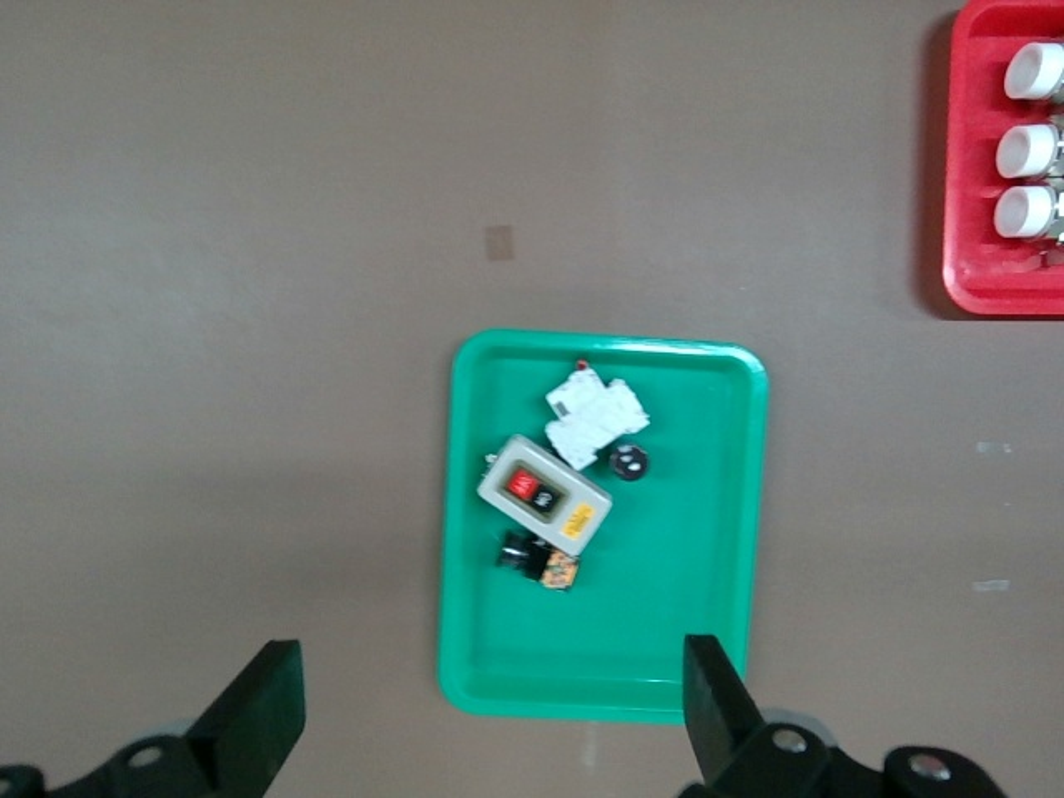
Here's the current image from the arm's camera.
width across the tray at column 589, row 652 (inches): 10.4
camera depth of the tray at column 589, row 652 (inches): 22.7
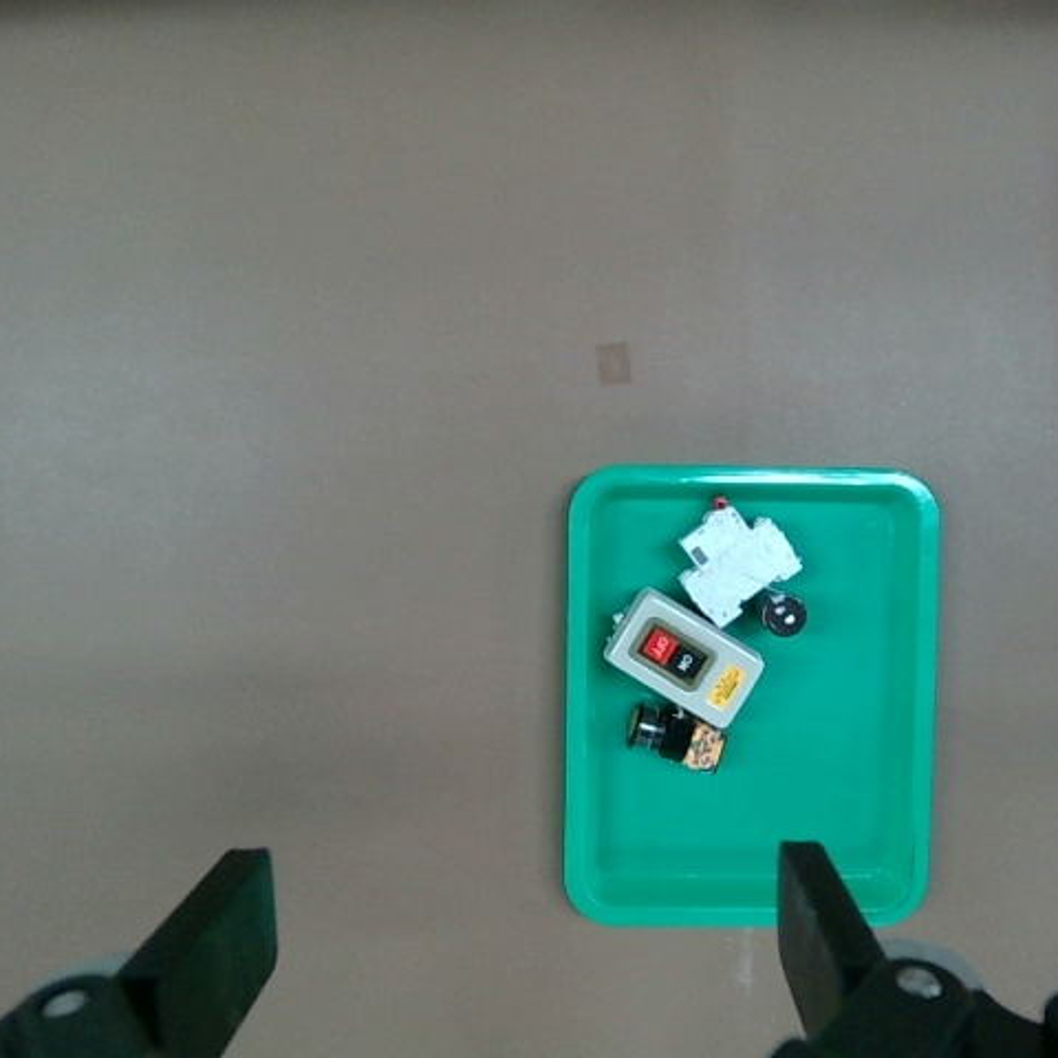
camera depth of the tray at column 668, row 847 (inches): 25.1
